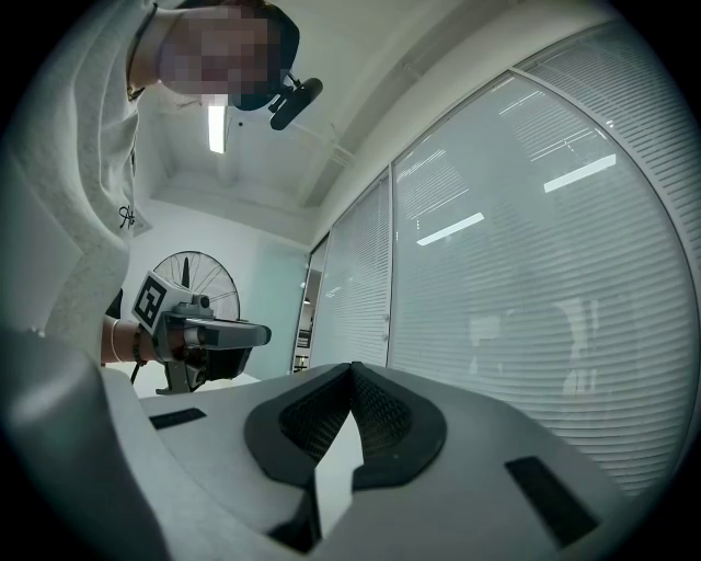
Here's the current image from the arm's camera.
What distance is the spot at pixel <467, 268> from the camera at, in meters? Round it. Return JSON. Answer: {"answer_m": 0.5}
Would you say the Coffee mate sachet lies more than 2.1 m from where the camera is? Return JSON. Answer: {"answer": null}
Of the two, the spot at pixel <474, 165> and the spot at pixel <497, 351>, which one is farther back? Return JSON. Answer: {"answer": "spot at pixel <474, 165>"}
